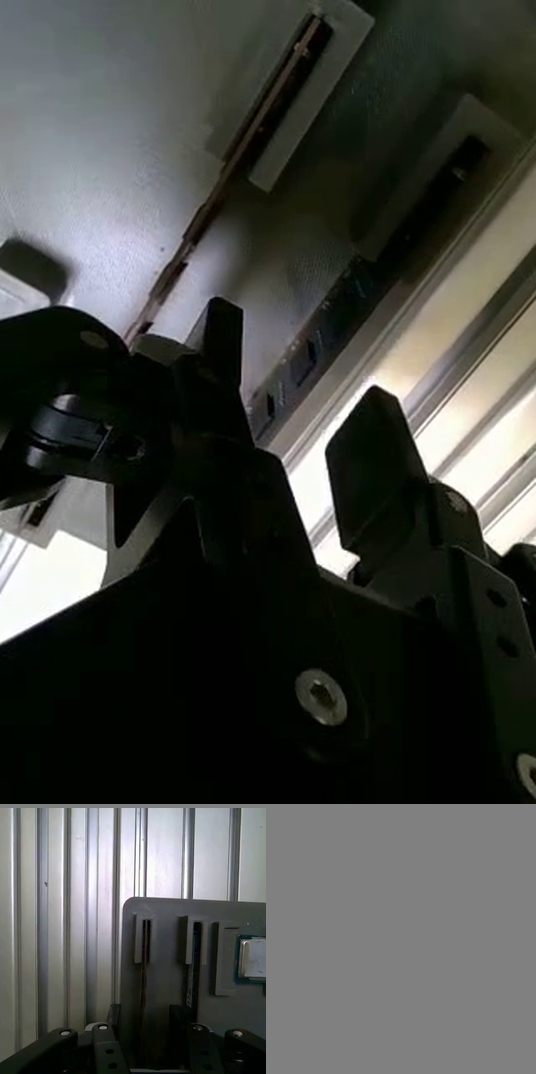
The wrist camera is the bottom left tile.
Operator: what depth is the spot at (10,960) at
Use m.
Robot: The camera is 0.175 m from the spot at (10,960).
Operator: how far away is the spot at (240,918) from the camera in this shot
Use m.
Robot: 0.177 m or so.
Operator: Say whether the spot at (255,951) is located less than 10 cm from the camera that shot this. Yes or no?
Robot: No
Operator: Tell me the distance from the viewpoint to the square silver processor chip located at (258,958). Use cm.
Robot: I'd say 16.8 cm.
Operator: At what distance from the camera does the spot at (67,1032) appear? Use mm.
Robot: Maybe 103 mm.
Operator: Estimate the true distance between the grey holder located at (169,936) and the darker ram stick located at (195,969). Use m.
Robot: About 0.033 m.
